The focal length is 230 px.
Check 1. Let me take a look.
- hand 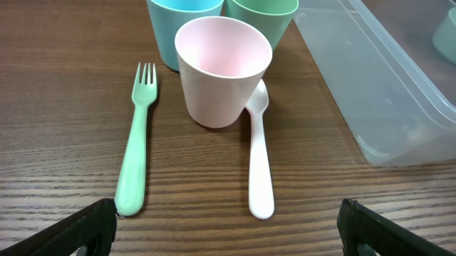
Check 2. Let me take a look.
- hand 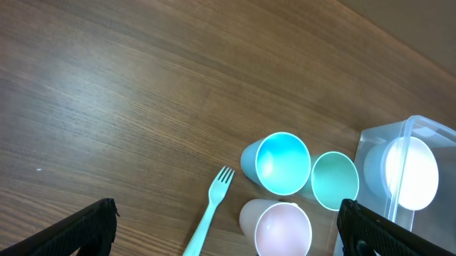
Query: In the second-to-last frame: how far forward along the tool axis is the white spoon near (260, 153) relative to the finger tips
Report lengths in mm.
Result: 118 millimeters
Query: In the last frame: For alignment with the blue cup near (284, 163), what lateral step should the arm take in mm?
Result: right: 81 millimeters
